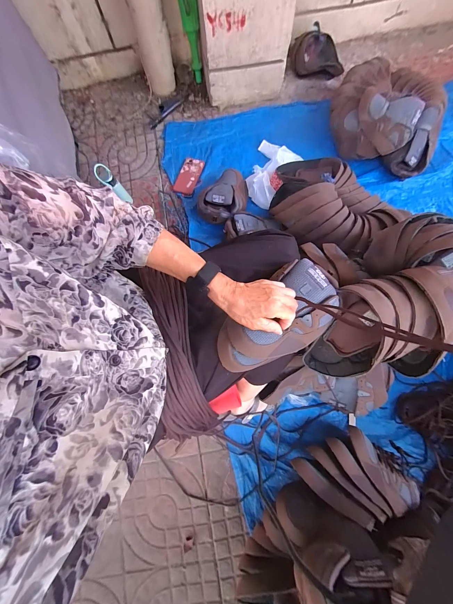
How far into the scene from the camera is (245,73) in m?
0.94

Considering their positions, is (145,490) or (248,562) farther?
(145,490)

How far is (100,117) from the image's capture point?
110.1cm

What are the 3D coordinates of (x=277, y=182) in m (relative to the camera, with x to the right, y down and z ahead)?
(0.195, -0.459, 0.912)

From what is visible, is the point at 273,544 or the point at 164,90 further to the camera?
the point at 164,90

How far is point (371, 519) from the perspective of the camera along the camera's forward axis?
0.54 metres

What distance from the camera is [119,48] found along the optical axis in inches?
40.51

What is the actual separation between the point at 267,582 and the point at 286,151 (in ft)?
4.11

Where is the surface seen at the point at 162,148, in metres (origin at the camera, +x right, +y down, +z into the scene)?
(-0.272, -0.647, 1.003)

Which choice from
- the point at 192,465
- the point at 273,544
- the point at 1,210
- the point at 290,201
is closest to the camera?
the point at 1,210

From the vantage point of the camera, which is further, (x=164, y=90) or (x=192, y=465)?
(x=164, y=90)

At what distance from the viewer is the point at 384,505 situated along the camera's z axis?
532mm

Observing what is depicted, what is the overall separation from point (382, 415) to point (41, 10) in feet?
6.12

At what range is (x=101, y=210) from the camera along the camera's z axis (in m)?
0.28

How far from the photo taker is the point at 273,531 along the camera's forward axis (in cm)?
52.7

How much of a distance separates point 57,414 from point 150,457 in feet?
2.00

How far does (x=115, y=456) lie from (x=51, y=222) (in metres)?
0.22

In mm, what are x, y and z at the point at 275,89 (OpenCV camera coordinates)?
(209, -904, 1012)

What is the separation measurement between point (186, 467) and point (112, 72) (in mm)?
1630

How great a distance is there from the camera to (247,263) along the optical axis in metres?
0.44

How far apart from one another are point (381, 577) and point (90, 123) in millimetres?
1670

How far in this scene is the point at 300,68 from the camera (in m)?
1.06

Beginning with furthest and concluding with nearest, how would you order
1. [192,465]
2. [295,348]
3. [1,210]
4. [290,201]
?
[290,201] → [192,465] → [295,348] → [1,210]
